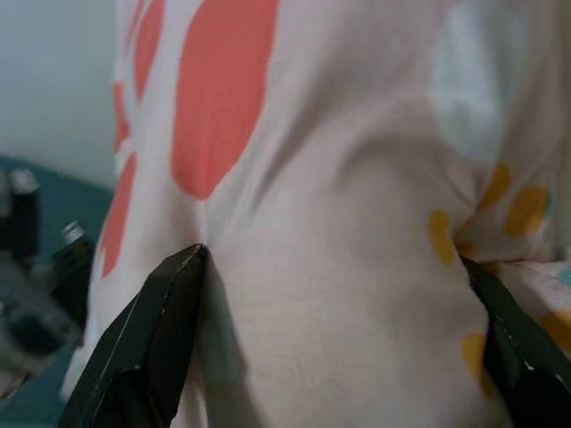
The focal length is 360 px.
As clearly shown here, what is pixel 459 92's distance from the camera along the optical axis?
0.077m

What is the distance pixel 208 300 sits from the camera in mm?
93

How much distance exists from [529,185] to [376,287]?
0.053 m

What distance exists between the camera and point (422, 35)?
0.077 meters

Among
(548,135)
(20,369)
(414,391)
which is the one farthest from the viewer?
(20,369)

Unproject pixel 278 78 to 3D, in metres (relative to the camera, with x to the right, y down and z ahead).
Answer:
(-0.001, -0.030, 0.083)

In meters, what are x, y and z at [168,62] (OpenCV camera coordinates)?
(-0.038, -0.049, 0.119)

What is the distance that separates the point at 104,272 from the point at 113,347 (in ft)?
0.189

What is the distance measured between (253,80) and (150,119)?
5.1cm

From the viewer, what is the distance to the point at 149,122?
122 millimetres

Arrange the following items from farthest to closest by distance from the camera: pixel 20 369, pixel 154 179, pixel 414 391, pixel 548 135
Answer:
pixel 20 369 → pixel 154 179 → pixel 548 135 → pixel 414 391

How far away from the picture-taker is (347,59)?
78mm

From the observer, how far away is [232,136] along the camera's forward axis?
93mm

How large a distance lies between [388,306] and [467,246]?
0.039 meters

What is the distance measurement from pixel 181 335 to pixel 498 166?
0.083 m

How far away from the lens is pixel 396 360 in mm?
67

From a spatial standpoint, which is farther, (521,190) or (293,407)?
(521,190)

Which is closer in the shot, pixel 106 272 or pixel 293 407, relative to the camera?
pixel 293 407

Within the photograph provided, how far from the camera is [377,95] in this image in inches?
3.09

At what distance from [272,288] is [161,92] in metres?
0.079

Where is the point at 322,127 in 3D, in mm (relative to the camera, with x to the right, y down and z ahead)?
(8, -18, 79)

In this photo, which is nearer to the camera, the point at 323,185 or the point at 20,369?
the point at 323,185

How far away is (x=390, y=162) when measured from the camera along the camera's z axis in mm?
77
